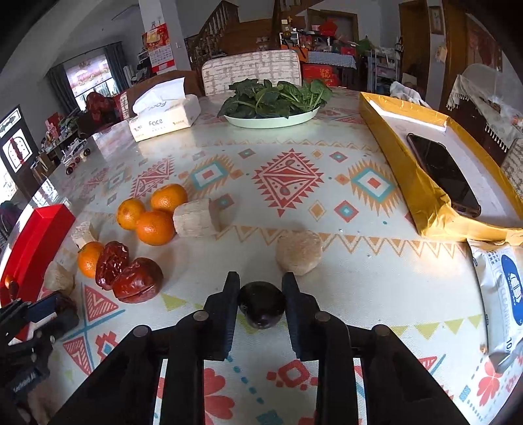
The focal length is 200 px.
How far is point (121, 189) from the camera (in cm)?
24.4
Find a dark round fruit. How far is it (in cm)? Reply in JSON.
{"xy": [261, 307], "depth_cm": 9.9}
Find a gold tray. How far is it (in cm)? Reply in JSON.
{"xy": [422, 203], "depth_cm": 12.6}
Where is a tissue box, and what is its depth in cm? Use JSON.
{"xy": [163, 114], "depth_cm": 31.3}
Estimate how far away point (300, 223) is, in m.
0.16
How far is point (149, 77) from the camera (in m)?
1.89
